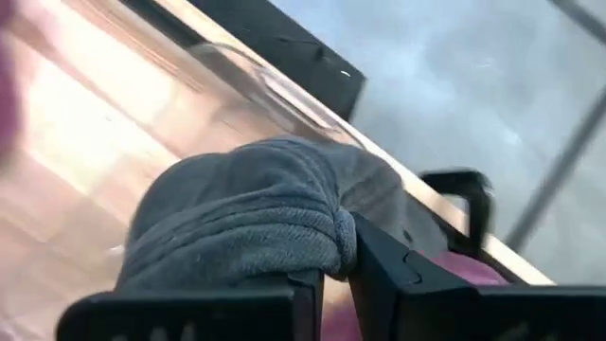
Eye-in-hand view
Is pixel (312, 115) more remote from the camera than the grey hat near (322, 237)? Yes
